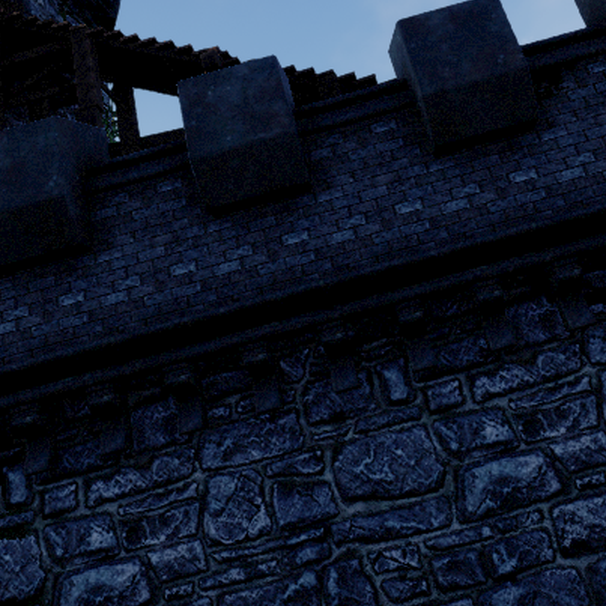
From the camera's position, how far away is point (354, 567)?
19.2 ft

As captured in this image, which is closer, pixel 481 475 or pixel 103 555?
pixel 481 475

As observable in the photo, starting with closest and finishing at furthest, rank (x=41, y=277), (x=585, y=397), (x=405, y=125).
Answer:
(x=585, y=397) → (x=405, y=125) → (x=41, y=277)

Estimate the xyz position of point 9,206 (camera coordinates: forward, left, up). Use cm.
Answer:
(642, 363, 125)

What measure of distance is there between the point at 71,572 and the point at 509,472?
5409mm

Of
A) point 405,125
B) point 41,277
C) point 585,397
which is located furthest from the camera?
point 41,277

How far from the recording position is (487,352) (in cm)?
593

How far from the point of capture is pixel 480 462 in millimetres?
5753

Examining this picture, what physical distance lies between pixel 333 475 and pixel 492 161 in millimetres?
4409

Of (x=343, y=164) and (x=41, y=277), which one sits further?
(x=41, y=277)

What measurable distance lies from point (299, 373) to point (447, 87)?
160 inches

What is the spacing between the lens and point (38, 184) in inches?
252

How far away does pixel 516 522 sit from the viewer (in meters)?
5.58

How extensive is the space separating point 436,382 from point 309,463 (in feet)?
6.12

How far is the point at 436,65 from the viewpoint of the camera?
5.62 m

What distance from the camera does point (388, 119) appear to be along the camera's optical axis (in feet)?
20.3

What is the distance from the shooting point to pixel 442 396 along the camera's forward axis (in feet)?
19.6

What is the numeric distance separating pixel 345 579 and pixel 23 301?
17.4 ft

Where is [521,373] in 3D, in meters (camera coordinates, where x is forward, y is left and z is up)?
(5.81, -2.73, -0.86)

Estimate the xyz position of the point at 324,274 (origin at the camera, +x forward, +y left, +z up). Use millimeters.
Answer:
(6005, -291, 384)

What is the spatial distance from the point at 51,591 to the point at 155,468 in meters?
1.80

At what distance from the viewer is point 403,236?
5.88m

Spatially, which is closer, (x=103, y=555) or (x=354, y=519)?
(x=354, y=519)
